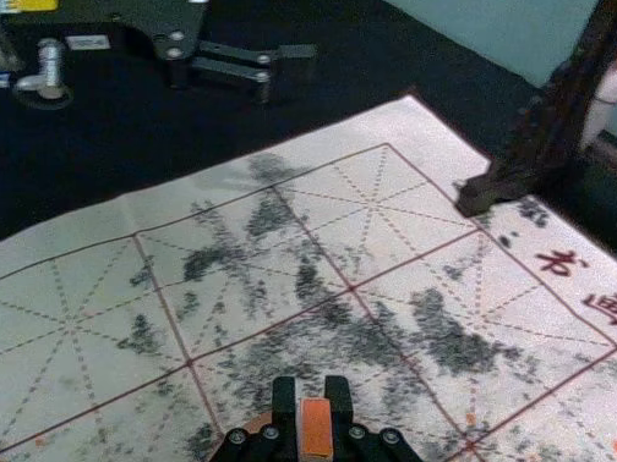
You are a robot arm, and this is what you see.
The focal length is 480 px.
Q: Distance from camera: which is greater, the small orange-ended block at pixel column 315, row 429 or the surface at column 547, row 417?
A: The surface at column 547, row 417.
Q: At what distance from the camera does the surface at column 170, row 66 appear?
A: Roughly 22.3 cm.
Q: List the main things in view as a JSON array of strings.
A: ["gripper holding a small block", "white sheet with a printed grid and dark smudges", "black mechanical gripper at the top left", "dark upright stand at the right", "dark table surface"]
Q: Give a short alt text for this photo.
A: Gripper over a smudged calligraphy practice sheet
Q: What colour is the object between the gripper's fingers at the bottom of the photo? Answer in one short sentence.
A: It is orange.
